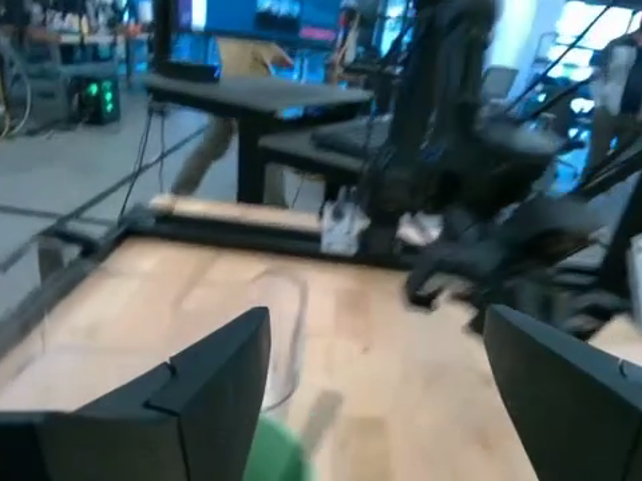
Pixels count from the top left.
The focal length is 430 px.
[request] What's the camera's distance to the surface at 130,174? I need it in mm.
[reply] 3117 mm.
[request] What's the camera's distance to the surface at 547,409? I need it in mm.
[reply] 78 mm.
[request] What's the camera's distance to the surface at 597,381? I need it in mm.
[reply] 65 mm.
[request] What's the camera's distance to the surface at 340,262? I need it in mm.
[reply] 632 mm.
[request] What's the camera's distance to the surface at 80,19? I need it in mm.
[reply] 3784 mm.
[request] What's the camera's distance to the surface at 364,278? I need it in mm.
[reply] 602 mm.
